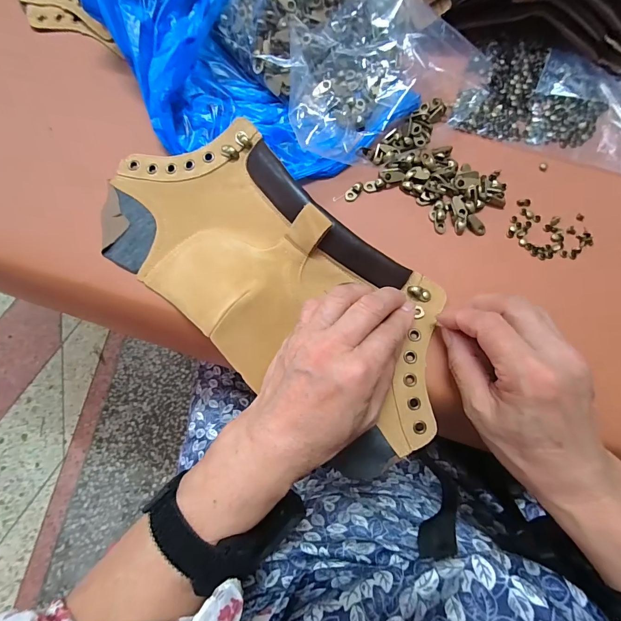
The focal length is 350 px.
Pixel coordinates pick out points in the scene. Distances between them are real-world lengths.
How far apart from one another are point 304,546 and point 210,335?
0.577 feet

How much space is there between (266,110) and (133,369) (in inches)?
38.48

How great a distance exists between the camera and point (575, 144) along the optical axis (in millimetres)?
287

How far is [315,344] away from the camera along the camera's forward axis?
20.4 centimetres

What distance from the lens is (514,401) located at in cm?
19.2

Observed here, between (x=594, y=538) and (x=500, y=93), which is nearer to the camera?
(x=594, y=538)

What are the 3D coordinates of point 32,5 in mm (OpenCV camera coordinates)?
(-261, -286, 319)

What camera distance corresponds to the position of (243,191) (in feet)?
0.88

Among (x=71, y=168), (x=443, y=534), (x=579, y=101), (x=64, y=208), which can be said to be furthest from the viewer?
(x=71, y=168)

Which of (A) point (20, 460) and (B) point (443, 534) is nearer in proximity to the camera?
(B) point (443, 534)

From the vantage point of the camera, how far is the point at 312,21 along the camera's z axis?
28.0cm

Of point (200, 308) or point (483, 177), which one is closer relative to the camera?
point (200, 308)

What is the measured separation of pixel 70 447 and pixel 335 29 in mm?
1227

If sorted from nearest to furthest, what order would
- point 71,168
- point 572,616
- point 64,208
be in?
point 572,616 < point 64,208 < point 71,168

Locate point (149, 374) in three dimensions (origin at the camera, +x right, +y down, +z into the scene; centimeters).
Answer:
(-48.1, 19.1, 104.5)

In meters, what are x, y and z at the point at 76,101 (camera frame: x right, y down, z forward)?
(-0.335, -0.299, 0.490)

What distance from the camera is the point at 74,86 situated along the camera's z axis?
1.592 ft

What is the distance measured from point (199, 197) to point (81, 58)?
413mm

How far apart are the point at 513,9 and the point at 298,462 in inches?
15.44

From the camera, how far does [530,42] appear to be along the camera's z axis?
0.30 m

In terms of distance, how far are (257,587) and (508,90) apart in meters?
0.45

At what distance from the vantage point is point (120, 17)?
10.41 inches

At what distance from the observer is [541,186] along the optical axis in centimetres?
28.3
